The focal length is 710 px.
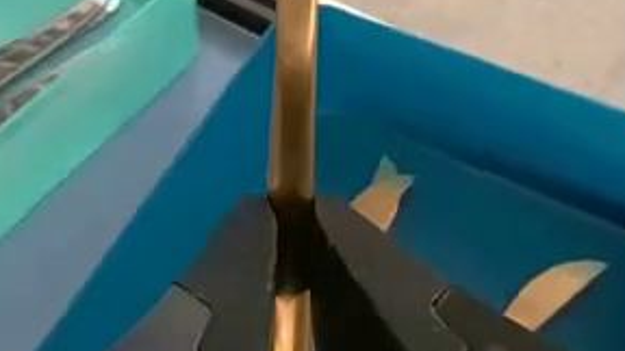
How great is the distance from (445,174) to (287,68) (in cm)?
24.3

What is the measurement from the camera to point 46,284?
310 mm

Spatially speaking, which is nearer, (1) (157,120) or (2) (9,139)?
(2) (9,139)

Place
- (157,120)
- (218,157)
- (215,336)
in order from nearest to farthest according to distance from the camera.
(215,336)
(218,157)
(157,120)

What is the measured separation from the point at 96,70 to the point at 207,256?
0.246 m

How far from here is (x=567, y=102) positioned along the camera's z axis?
269mm

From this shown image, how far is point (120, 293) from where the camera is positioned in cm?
25.8

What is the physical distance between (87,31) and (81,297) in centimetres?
19.3

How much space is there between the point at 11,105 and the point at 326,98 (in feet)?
0.545

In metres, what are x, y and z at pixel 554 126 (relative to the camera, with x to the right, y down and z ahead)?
(0.092, -0.019, 0.282)

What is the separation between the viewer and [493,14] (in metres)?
1.459

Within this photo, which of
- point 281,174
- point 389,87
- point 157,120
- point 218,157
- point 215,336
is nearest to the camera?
point 215,336

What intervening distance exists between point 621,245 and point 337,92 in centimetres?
13.5

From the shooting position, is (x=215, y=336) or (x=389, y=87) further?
(x=389, y=87)

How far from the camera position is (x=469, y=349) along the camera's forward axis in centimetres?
6.6

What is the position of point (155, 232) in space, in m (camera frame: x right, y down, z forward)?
(-0.060, 0.021, 0.264)

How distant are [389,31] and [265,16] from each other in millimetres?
97

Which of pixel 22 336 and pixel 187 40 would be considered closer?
pixel 22 336

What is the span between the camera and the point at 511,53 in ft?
4.620

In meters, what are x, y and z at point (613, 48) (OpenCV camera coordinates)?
(0.573, -0.247, 1.406)

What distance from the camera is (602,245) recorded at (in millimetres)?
301

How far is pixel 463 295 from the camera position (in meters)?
0.078

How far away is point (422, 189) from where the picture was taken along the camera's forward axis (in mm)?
320
